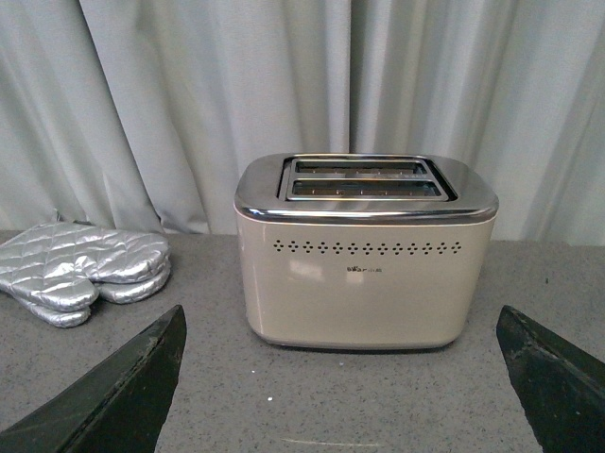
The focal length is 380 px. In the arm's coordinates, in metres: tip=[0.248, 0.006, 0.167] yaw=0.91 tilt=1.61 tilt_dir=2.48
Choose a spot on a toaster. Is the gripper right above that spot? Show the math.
Toaster: pixel (362, 245)
Going straight down, the gripper lands: below the picture
Offset right in the picture ≈ 0.041 m
Offset up in the picture ≈ 0.208 m
Picture right, in the arm's axes = (cos(yaw), sin(yaw)) = (cos(0.91), sin(0.91)) = (0.614, 0.790)
Picture up, in the arm's axes = (-sin(yaw), cos(yaw)) = (-0.790, 0.614)
Move = offset right * picture right + offset up * picture up = 0.041 * (0.614, 0.790) + 0.208 * (-0.790, 0.614) = (-0.139, 0.160) m
New position = tip + move = (0.248, 0.006) + (-0.139, 0.160) = (0.109, 0.166) m
Distance to move = sqrt((-0.139)^2 + 0.160^2) = 0.212 m
Lined up (within 0.02 m)? 0.212 >= 0.02, so no
